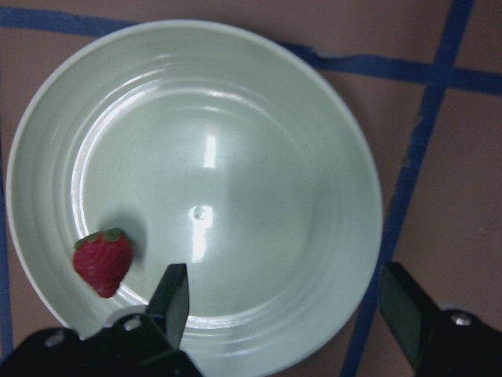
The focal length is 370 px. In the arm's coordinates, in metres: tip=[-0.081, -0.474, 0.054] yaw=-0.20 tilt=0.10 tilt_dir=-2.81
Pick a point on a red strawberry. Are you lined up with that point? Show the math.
Red strawberry: pixel (103, 253)
Going straight down, the gripper lands at: (287, 234)
Gap right in the picture: about -0.099 m
Gap up in the picture: about -0.007 m
Picture right, in the arm's axes = (cos(yaw), sin(yaw)) = (cos(-0.20), sin(-0.20)) = (0.980, -0.199)
Picture up, in the arm's axes = (-sin(yaw), cos(yaw)) = (0.199, 0.980)
Move = gap right * picture right + gap up * picture up = -0.099 * (0.980, -0.199) + (-0.007) * (0.199, 0.980) = (-0.098, 0.013) m
Target = tip + move = (-0.081, -0.474) + (-0.098, 0.013) = (-0.179, -0.461) m
Length of the move = sqrt((-0.098)^2 + 0.013^2) = 0.099 m
Lined up (within 0.02 m)? 0.099 >= 0.02, so no
